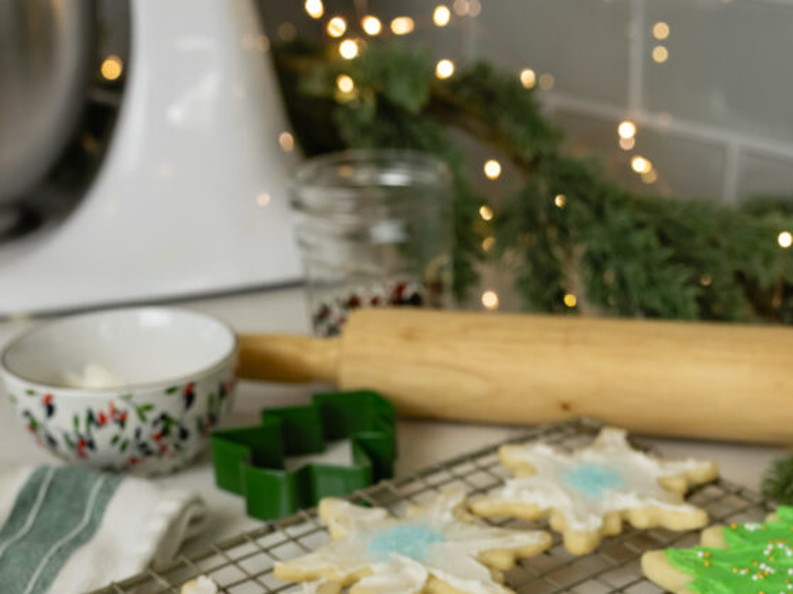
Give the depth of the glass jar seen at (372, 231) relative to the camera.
86.0 centimeters

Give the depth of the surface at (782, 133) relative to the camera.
88.8 centimeters

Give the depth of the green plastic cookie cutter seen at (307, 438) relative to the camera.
79.2 centimeters

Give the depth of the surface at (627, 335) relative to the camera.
78.6 centimeters

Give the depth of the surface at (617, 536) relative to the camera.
72.5 centimeters

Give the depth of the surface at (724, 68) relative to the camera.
89.9 centimeters

